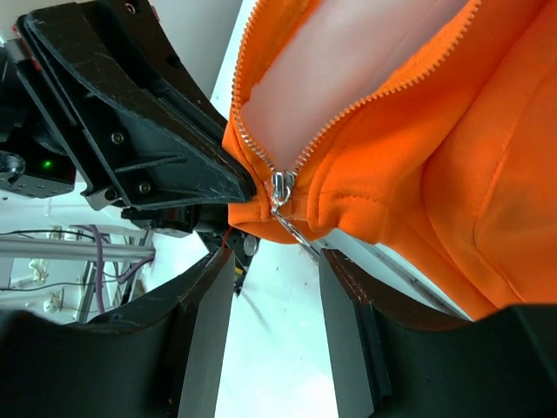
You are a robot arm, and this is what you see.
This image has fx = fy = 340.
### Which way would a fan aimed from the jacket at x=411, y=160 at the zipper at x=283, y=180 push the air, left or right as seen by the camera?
left

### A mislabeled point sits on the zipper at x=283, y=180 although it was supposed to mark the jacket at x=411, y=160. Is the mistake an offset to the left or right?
left

